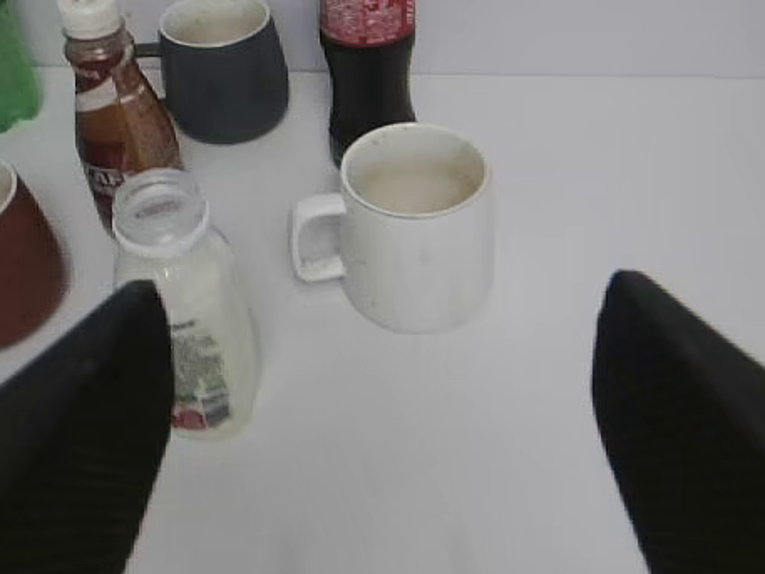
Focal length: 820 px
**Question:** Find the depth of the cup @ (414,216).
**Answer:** Approximately 41.0 cm.

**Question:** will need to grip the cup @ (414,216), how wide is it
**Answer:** About 10.7 cm.

